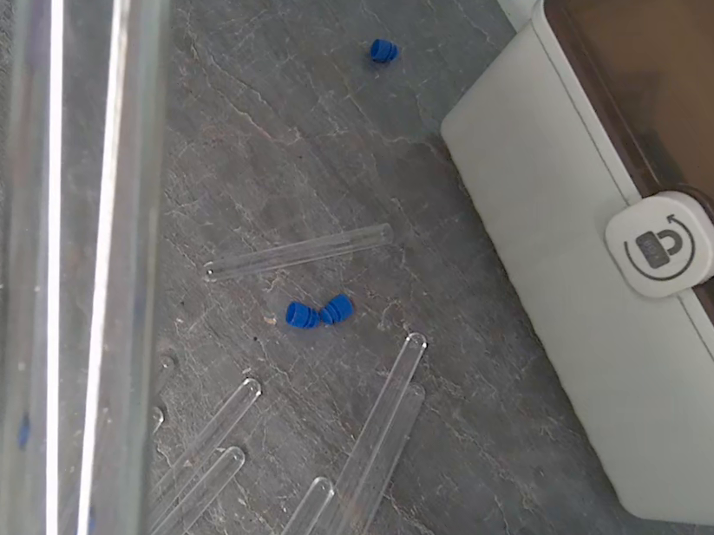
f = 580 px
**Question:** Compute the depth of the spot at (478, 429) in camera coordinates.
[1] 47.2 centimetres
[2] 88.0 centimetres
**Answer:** 1

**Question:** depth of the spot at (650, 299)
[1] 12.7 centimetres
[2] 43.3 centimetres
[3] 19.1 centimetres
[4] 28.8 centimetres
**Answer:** 2

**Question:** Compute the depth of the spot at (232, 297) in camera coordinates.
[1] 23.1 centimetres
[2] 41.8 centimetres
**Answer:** 2

